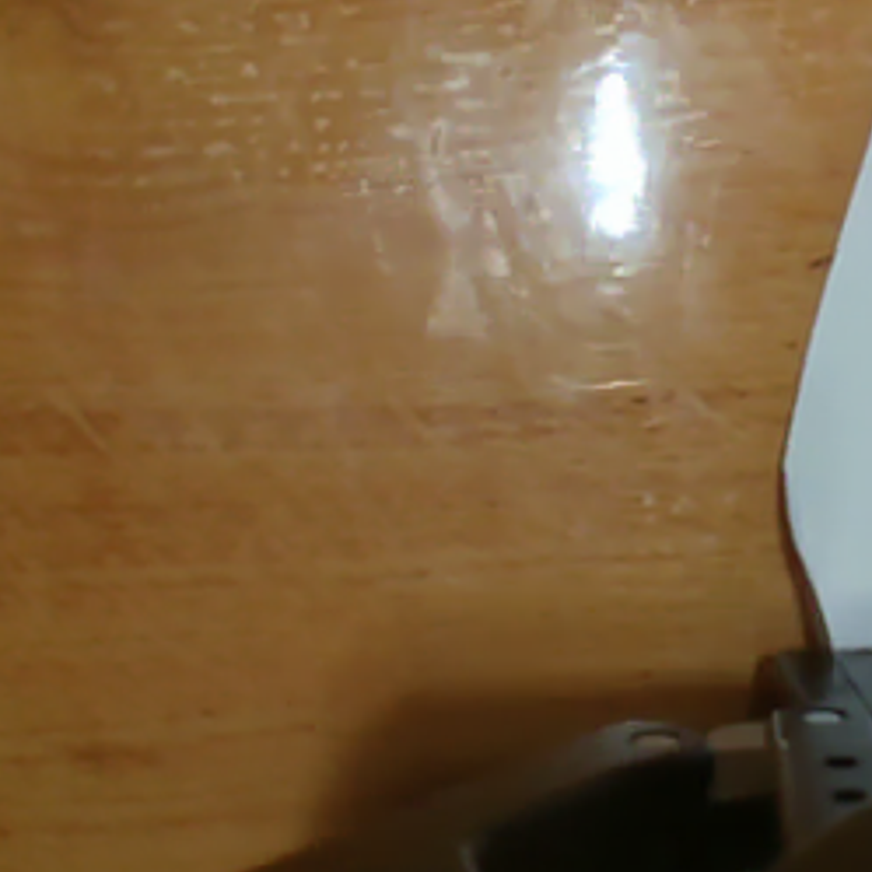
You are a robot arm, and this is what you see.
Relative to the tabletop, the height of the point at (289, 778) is zero millimetres.
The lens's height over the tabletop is two hundred twenty millimetres.
